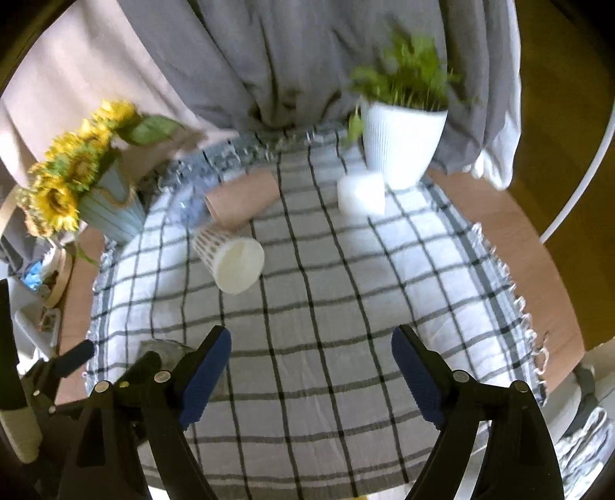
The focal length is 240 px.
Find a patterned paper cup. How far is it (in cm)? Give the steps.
Location: (235, 259)
Endpoints: (218, 286), (234, 234)
Size in pixels = √((234 − 218)² + (286 − 234)²) = 54 px
Real size ≈ 6.5 cm
Depth = focal length × real size ÷ size in pixels = 240 × 6.5 ÷ 54 = 28.9 cm
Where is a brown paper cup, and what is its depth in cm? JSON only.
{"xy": [240, 198], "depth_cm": 32.9}
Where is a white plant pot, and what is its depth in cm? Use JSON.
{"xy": [400, 137], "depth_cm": 29.2}
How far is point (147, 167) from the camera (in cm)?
41.3
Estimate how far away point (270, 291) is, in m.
0.31
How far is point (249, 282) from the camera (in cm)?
30.6
